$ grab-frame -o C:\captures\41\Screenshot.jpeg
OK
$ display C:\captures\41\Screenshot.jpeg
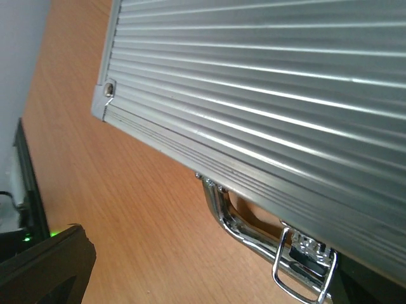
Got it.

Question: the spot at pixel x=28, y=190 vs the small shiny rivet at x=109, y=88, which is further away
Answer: The spot at pixel x=28, y=190.

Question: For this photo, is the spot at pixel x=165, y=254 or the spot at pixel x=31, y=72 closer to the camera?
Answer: The spot at pixel x=165, y=254.

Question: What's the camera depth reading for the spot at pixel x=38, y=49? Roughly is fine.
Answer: 0.47m.

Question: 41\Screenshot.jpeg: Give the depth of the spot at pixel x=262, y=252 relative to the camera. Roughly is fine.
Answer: 0.11m.

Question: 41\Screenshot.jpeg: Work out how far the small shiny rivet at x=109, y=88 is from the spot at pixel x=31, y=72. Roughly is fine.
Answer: 0.51m.

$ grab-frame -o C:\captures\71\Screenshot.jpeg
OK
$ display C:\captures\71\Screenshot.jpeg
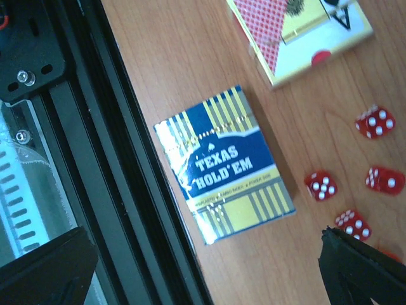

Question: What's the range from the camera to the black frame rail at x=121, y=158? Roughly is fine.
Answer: 0.20m.

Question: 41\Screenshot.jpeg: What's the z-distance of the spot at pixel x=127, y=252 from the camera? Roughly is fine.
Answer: 0.21m.

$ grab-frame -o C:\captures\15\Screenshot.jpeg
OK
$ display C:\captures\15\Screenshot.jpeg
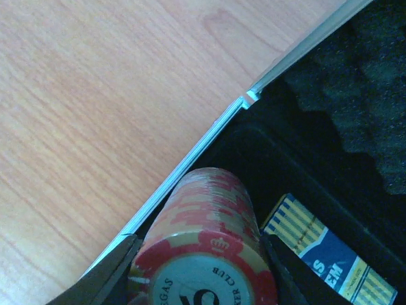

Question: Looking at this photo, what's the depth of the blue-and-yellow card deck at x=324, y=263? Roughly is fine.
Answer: 0.15m.

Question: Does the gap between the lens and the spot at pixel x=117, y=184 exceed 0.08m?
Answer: Yes.

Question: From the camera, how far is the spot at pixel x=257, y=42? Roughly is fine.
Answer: 0.20m.

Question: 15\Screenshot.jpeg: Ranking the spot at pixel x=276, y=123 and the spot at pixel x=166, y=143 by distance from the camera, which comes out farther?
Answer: The spot at pixel x=166, y=143.

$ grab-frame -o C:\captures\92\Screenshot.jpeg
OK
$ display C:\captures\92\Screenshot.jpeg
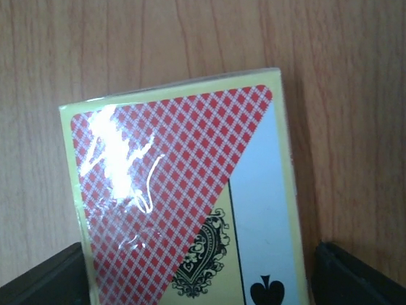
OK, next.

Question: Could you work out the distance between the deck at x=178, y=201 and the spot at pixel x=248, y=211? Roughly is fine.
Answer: 0.02m.

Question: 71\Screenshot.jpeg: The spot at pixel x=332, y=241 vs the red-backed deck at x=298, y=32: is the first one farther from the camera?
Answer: No.

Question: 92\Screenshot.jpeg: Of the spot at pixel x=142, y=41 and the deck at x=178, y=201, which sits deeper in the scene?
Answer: The spot at pixel x=142, y=41.

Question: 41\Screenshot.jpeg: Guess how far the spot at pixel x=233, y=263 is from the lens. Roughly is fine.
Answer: 0.13m.

